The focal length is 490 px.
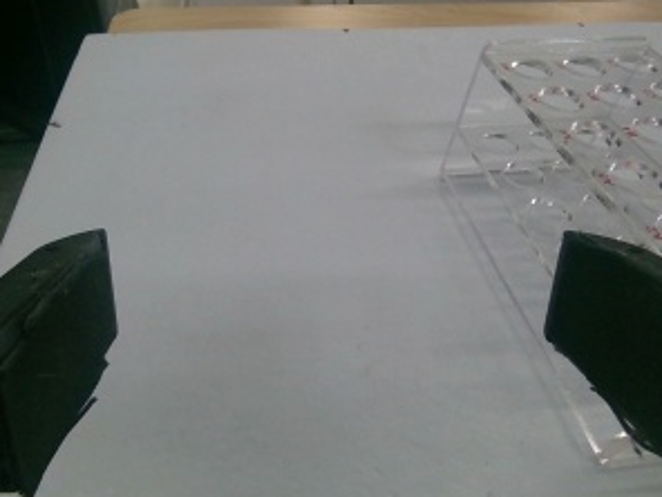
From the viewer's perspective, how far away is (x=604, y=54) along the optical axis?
22.6 centimetres

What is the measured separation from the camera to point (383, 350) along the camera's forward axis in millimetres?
194

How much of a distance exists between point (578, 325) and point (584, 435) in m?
0.104

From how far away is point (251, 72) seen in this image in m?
0.330

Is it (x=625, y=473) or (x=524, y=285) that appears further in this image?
(x=524, y=285)

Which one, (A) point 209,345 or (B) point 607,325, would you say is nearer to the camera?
(B) point 607,325

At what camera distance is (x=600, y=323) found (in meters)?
0.091

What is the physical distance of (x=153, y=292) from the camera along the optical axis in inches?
7.87

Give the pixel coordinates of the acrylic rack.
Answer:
(613,144)

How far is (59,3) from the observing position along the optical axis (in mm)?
1089

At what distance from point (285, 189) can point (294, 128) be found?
5.5 centimetres

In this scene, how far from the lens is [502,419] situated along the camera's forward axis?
0.180 m

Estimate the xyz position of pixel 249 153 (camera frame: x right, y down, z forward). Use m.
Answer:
(-0.046, -0.054, 0.270)

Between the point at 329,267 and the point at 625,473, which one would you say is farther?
the point at 329,267

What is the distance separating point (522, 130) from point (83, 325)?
0.948 feet

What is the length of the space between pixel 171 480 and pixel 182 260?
0.094 metres

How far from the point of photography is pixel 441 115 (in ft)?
1.025

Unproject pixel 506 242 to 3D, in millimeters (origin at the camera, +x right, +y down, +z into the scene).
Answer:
(83, -3, 241)
